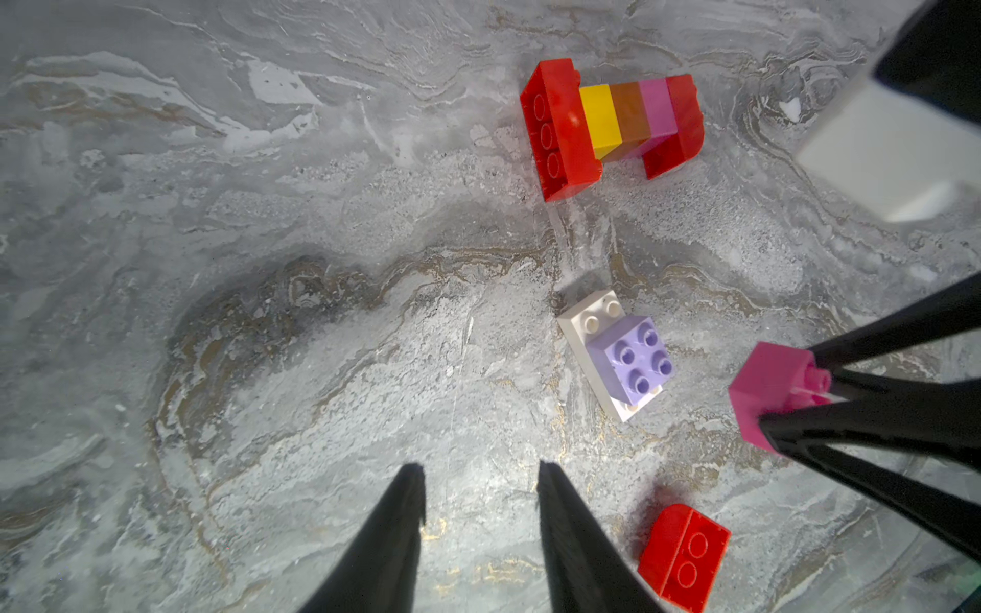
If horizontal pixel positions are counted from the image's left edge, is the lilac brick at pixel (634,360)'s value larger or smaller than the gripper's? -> Larger.
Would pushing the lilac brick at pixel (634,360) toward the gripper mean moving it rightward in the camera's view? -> No.
